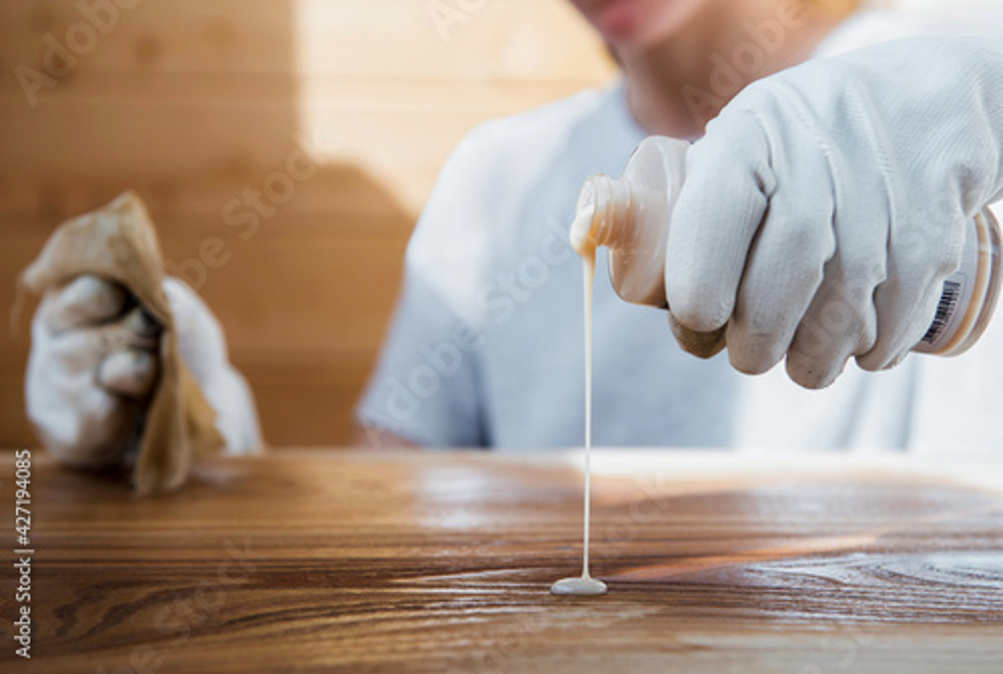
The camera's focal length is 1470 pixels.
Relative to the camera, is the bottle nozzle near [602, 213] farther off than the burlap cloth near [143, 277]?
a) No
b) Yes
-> a
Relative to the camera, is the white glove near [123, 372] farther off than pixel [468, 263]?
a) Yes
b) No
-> b
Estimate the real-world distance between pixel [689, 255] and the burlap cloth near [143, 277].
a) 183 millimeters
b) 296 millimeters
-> b
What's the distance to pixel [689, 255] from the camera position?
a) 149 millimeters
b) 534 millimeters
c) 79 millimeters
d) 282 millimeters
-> b
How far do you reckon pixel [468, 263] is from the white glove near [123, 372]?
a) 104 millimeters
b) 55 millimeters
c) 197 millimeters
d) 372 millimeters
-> d
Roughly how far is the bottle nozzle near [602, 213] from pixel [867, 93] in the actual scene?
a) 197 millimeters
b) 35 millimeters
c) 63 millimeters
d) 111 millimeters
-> d
